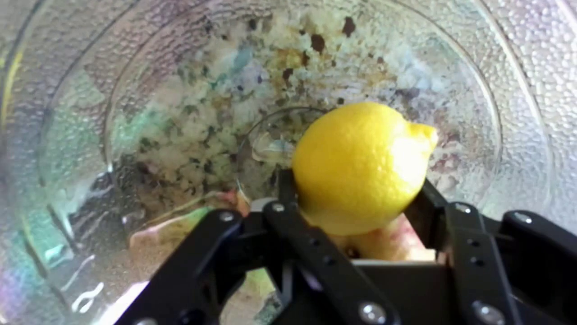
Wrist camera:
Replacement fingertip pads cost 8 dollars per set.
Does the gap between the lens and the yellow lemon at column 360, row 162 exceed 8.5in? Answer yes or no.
No

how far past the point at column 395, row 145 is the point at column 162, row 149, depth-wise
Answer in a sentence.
The depth of the point at column 162, row 149 minus the depth of the point at column 395, row 145 comes out to 3.3in.

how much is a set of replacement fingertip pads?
8 dollars

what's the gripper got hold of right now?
a lemon

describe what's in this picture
A black robot gripper holds a yellow lemon over a clear round glass or plastic dish sitting on a speckled stone-like surface.

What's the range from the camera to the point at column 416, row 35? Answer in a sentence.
The range from the camera to the point at column 416, row 35 is 8.3in.

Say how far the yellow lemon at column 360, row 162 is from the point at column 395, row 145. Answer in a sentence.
A straight line from the yellow lemon at column 360, row 162 to the point at column 395, row 145 would be 0.6in long.

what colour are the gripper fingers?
black

